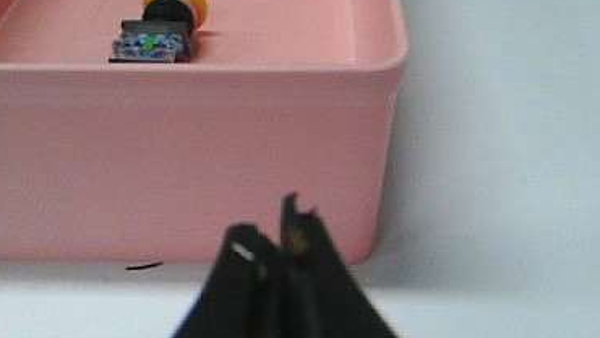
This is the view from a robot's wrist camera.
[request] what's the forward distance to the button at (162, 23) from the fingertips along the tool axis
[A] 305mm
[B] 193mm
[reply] A
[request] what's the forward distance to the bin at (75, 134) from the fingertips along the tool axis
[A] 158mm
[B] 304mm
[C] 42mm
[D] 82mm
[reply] A
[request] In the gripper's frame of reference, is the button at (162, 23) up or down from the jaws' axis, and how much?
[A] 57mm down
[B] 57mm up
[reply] A
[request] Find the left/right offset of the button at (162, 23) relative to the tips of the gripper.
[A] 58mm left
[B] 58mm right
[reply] A
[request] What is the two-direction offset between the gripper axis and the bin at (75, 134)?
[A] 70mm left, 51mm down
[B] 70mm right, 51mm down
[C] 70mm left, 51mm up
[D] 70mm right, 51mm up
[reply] A
